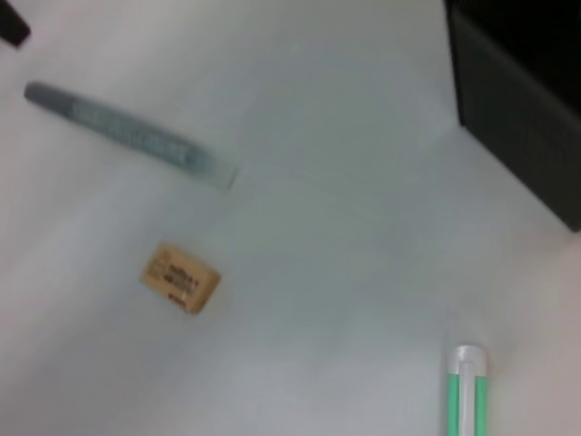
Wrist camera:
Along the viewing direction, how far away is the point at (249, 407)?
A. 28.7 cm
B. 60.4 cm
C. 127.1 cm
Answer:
A.
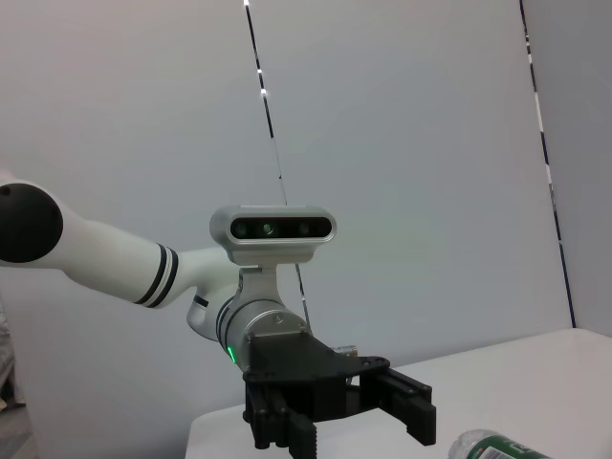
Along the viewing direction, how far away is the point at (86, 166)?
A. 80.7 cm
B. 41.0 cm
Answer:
A.
